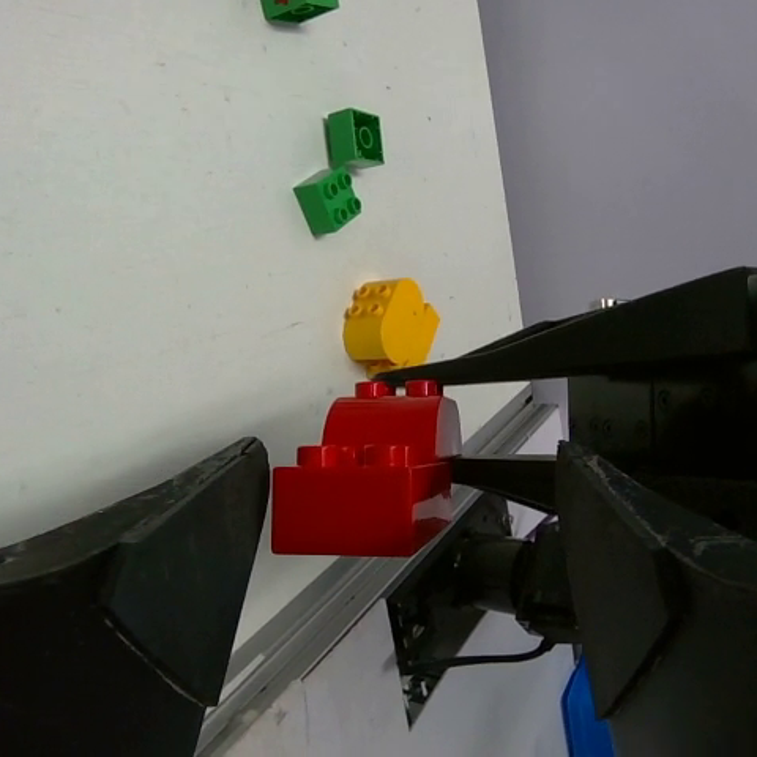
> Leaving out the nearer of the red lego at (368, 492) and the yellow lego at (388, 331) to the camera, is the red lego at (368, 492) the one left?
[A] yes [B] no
[B] no
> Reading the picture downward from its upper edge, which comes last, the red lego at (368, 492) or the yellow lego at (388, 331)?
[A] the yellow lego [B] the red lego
[B] the red lego
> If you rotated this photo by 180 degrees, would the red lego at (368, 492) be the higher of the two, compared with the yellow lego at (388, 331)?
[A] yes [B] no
[A] yes
